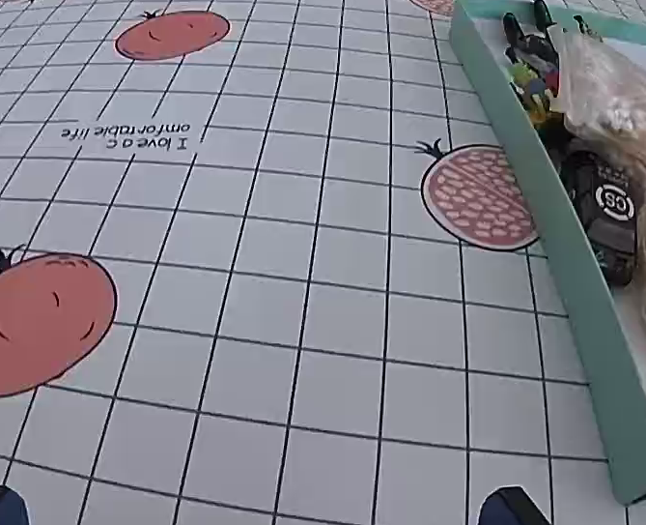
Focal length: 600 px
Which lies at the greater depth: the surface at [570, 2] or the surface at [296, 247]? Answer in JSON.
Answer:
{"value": "surface at [570, 2]"}
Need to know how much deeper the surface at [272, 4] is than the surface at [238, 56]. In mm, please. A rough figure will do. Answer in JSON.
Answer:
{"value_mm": 50}
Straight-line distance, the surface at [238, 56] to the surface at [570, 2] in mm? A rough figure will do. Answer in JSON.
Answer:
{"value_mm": 287}
